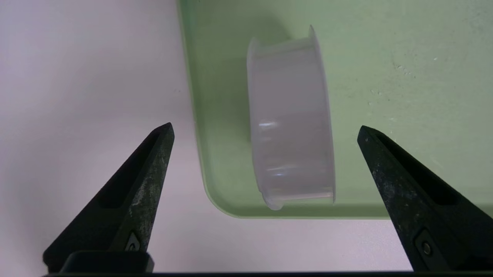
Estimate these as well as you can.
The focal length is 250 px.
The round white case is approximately 34 mm in width.
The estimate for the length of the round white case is 78 mm.
